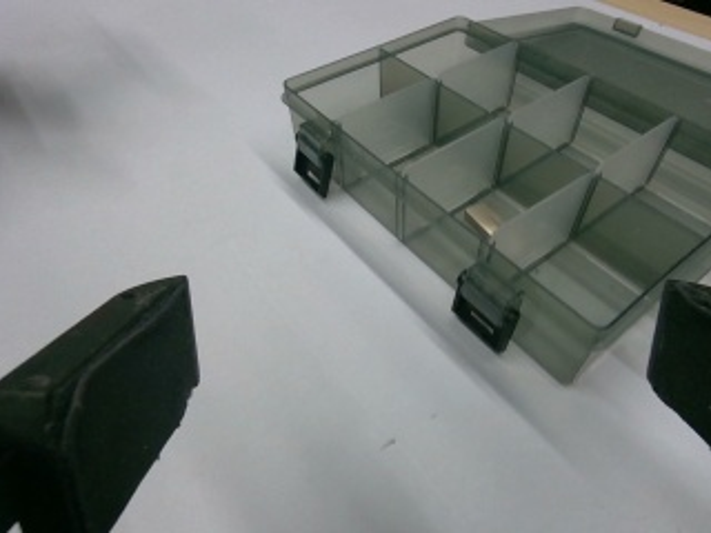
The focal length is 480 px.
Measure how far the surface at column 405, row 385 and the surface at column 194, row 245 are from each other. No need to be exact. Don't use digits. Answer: Five inches
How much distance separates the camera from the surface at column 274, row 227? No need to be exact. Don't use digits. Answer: Nine inches
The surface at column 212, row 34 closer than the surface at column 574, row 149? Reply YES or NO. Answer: NO
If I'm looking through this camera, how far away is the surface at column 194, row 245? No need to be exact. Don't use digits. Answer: Nine inches
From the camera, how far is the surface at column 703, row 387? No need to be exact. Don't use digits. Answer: Three inches
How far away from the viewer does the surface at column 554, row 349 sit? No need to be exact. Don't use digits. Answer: Seven inches
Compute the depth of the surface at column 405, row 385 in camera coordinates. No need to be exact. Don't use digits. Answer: Seven inches
